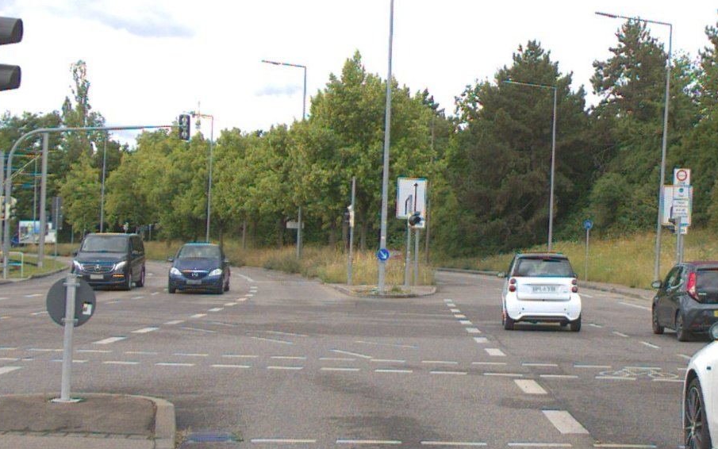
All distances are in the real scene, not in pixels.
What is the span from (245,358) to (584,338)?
825 centimetres

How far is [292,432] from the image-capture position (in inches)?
416

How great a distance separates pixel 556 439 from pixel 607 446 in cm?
45

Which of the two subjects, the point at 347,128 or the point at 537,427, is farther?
the point at 347,128

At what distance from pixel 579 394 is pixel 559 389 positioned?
0.47 metres

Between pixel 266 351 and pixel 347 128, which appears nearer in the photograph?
pixel 266 351

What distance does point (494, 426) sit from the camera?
435 inches

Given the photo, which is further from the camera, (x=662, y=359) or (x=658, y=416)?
(x=662, y=359)

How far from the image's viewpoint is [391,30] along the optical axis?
1684 inches

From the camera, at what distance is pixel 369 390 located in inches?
527

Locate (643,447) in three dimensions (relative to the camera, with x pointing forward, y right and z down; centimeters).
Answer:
(1000, 225, 168)

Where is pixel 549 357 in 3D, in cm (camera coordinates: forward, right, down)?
(1862, 280, 186)

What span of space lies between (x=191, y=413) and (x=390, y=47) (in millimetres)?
32354

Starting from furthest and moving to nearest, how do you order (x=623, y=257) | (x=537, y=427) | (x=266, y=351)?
(x=623, y=257)
(x=266, y=351)
(x=537, y=427)

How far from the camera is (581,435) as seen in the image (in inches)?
412

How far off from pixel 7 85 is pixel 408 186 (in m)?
45.5

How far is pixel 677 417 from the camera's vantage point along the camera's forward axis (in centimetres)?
1167

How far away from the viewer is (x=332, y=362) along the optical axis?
17348 millimetres

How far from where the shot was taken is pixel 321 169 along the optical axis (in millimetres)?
61307

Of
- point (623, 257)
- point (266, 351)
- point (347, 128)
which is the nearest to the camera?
point (266, 351)

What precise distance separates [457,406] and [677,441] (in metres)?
2.72

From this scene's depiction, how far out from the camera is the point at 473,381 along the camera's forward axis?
583 inches

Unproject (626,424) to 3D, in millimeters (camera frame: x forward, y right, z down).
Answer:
(11237, 2376, 1690)
